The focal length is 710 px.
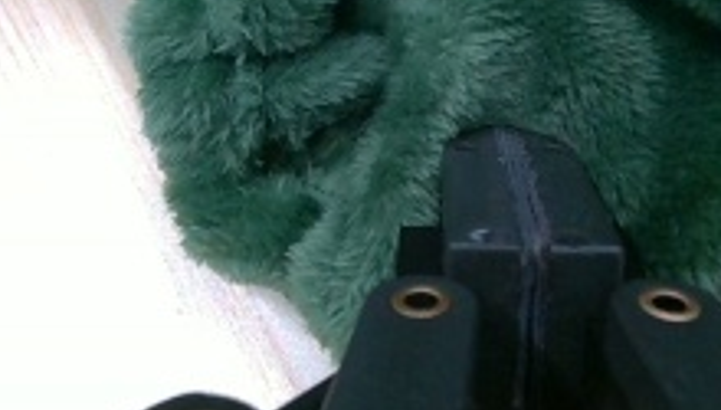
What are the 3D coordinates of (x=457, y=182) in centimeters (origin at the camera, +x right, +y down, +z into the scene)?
(1.1, -0.3, 7.8)

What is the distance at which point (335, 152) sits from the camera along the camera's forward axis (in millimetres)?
91

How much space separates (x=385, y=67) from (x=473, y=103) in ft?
0.041

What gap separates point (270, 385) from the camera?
11.7 cm

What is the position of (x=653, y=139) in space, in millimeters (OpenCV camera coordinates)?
(33, -7, 77)

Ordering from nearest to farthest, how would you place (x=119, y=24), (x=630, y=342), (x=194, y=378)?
(x=630, y=342)
(x=194, y=378)
(x=119, y=24)

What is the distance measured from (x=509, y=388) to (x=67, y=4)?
127 mm

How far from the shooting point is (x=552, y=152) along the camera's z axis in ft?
0.266

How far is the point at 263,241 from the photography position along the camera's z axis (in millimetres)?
90

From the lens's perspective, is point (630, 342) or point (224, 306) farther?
point (224, 306)

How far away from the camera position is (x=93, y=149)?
0.139 metres

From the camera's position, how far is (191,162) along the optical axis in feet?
0.296

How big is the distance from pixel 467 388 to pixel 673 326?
0.067 ft

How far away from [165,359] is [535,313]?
71 millimetres

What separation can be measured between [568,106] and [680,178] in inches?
0.59

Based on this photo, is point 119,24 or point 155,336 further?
point 119,24

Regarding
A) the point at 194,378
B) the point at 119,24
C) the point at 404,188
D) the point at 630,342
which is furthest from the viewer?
the point at 119,24

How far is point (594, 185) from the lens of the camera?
0.253 ft

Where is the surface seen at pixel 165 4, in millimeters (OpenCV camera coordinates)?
(-24, -25, 89)

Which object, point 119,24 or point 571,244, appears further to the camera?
point 119,24

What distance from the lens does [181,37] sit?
8.8 centimetres

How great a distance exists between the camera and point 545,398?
75mm

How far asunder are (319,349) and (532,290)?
54mm
